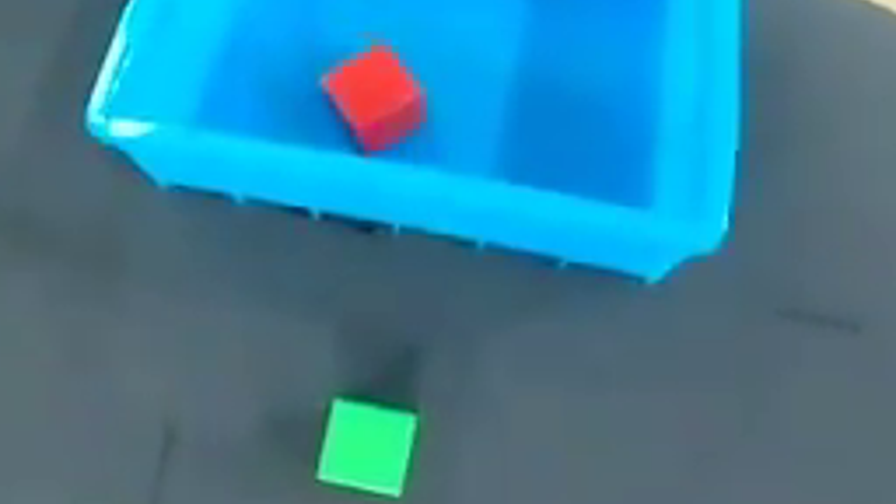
- the green cube seen at x=365, y=446 aperture needed (metres): 0.032
- measured distance the green cube seen at x=365, y=446 to the red cube seen at x=372, y=92 (metres): 0.135
